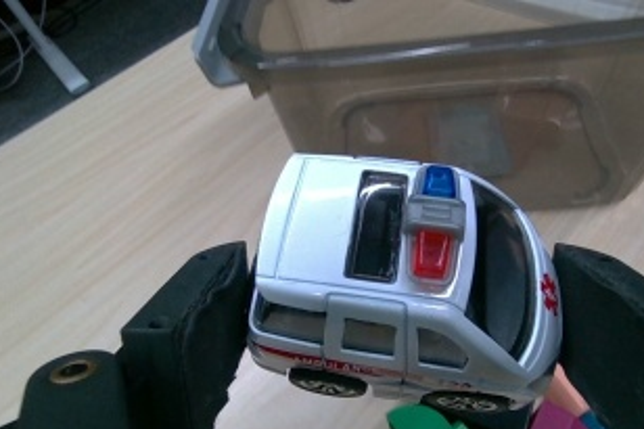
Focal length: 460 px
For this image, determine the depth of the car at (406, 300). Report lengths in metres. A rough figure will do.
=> Depth: 0.08 m.
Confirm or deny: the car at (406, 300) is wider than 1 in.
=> yes
